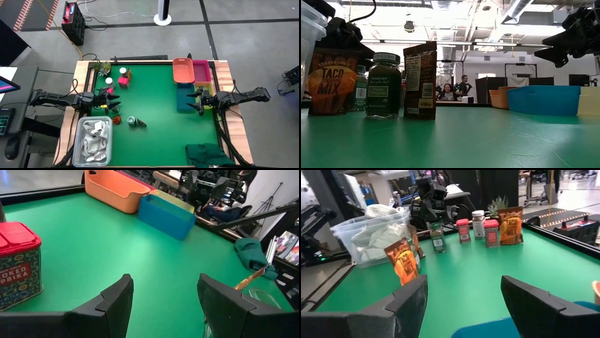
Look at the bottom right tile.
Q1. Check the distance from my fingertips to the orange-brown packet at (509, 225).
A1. 440 mm

